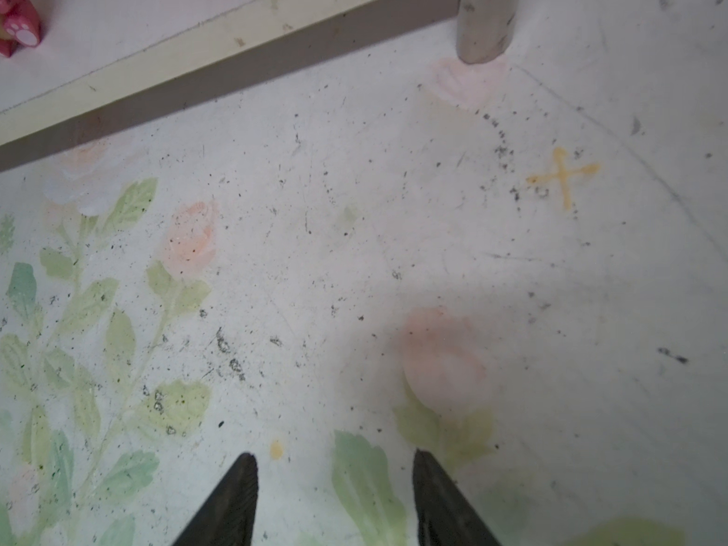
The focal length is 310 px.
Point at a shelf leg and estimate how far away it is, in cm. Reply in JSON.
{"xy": [481, 30], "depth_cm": 14.1}
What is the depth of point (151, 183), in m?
0.217
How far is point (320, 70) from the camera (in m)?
0.187
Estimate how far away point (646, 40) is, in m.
0.133
